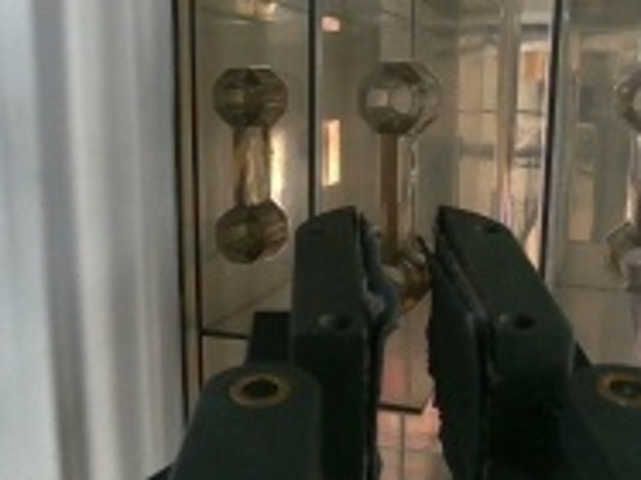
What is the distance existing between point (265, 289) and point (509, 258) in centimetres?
6.6

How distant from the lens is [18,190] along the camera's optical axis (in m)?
0.111

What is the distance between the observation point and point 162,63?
0.143 metres

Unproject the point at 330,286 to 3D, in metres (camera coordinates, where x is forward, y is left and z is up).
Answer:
(0.086, -0.001, -0.005)

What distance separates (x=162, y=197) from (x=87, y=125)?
1.01 inches

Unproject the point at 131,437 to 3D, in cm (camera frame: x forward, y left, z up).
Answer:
(14.4, 3.6, -3.8)

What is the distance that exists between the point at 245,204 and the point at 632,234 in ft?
0.220

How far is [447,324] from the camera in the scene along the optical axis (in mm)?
87

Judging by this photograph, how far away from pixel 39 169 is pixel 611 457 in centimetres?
9.1

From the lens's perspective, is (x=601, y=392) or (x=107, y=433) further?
(x=107, y=433)

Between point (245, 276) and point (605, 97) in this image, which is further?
point (245, 276)

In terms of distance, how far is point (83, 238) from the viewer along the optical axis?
0.126 meters

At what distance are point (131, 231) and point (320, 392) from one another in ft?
0.252

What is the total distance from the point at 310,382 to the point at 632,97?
0.241ft

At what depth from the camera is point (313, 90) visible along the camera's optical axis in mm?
127

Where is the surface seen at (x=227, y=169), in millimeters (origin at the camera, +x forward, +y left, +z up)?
(143, 18, 13)

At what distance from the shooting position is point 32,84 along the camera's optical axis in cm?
11.2

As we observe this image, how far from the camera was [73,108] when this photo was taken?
12.1 centimetres

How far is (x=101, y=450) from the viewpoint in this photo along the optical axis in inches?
5.32

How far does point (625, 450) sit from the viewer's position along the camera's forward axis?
62 millimetres

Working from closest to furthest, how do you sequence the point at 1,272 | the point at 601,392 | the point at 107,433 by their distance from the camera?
the point at 601,392 < the point at 1,272 < the point at 107,433

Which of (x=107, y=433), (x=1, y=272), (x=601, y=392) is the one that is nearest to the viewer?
(x=601, y=392)
